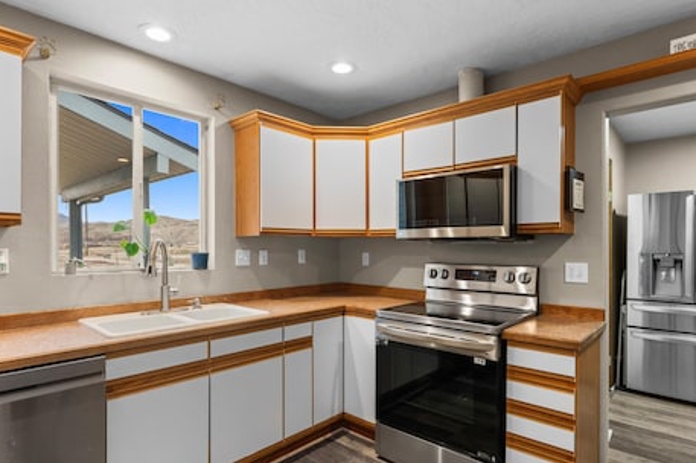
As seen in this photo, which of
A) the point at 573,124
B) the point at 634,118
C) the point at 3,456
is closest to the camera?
the point at 3,456

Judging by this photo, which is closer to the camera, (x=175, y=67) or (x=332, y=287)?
(x=175, y=67)

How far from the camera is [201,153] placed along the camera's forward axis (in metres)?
2.96

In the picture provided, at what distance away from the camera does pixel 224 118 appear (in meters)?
3.01

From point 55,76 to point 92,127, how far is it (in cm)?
32

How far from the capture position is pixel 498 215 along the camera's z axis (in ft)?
7.79

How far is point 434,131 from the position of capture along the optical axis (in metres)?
2.83

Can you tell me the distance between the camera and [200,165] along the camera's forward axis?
2.96m

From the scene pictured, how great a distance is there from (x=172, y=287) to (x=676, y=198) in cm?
414

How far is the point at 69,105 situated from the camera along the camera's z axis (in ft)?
7.89

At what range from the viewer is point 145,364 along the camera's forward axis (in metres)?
1.87

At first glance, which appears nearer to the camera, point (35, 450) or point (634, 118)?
point (35, 450)

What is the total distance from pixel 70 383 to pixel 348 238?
98.5 inches

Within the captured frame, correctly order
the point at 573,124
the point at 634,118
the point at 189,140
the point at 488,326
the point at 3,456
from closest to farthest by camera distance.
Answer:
the point at 3,456 → the point at 488,326 → the point at 573,124 → the point at 189,140 → the point at 634,118

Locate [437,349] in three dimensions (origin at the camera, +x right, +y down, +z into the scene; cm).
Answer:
(51, 67, 224)

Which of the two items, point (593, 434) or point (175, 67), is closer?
point (593, 434)

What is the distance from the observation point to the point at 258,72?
2.88 meters

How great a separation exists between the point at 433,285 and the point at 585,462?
143cm

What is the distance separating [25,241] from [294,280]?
5.96 feet

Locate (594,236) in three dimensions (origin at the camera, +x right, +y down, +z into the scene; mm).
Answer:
(1472, 37, 2376)

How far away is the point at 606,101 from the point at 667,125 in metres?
2.09

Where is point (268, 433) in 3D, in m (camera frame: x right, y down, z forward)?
(-0.47, 1.21, 2.36)

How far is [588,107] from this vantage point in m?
2.43
